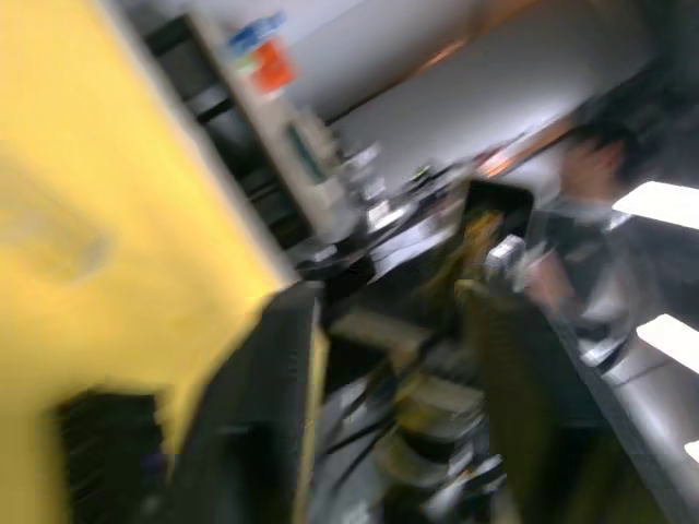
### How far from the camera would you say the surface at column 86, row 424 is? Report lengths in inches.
Its depth is about 7.3 in.

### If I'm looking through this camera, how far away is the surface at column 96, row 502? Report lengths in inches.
Estimated at 6.6 in.

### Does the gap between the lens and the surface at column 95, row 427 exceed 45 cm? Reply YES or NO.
NO

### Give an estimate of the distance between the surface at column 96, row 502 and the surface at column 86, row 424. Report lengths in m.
About 0.033 m, straight-line.

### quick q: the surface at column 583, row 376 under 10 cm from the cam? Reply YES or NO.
YES

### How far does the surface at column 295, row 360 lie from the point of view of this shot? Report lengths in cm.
It's roughly 6.8 cm from the lens.

